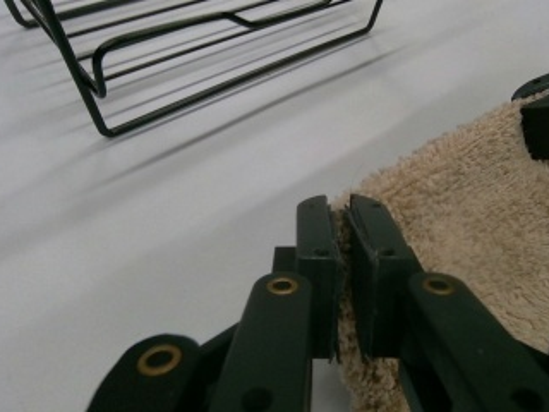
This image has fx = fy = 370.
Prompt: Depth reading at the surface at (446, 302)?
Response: About 6.3 cm

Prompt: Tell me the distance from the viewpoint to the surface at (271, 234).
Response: About 16.9 cm

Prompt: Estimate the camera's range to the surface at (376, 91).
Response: About 23.2 cm

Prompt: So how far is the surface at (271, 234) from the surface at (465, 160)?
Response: About 8.5 cm

